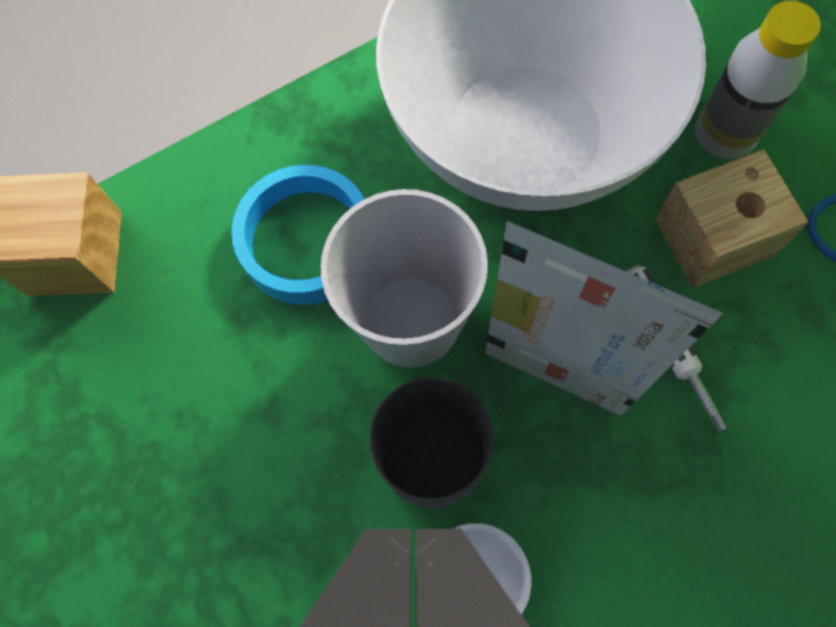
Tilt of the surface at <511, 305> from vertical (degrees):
0 degrees
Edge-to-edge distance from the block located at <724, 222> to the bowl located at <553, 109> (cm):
2.1 centimetres
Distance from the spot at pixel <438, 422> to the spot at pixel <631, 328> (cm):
17.0 centimetres
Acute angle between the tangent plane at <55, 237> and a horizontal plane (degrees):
0 degrees
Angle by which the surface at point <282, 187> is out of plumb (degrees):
1 degree
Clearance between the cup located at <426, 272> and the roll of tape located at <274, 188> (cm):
1.1 centimetres
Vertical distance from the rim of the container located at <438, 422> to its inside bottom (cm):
5.7 centimetres
